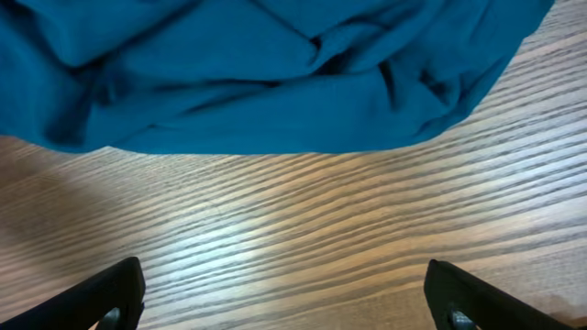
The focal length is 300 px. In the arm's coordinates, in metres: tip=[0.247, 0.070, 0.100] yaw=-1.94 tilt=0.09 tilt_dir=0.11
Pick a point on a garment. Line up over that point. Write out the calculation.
Garment: at (143, 76)
Spot straight below the gripper: (298, 158)
Error right in the image ≈ -0.094 m
Error up in the image ≈ 0.054 m
Image right, in the arm's axes = (cos(yaw), sin(yaw)) = (cos(-1.94), sin(-1.94)) = (-0.361, -0.933)
Image up, in the arm's axes = (-sin(yaw), cos(yaw)) = (0.933, -0.361)
Move = error right × image right + error up × image up = -0.094 × (-0.361, -0.933) + 0.054 × (0.933, -0.361) = (0.084, 0.068) m
New position = tip + move = (0.247, 0.070) + (0.084, 0.068) = (0.331, 0.138) m
Length of the move = √(0.084² + 0.068²) = 0.108 m
Lined up already (within 0.02 m)? 0.108 ≥ 0.02, so no
